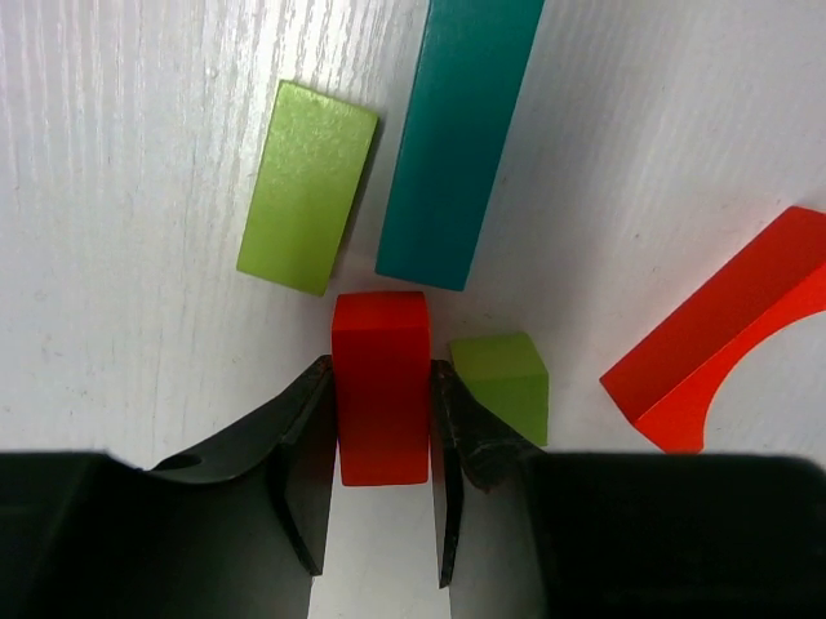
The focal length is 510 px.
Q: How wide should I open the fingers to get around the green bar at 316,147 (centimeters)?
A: About 2.4 cm
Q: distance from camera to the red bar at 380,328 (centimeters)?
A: About 12.6 cm
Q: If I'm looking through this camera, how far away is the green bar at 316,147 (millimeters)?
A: About 123 mm
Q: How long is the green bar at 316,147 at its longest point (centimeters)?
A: About 4.8 cm
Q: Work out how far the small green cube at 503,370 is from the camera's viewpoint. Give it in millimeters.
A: About 141 mm
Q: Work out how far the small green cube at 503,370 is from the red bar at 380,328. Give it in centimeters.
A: About 3.9 cm
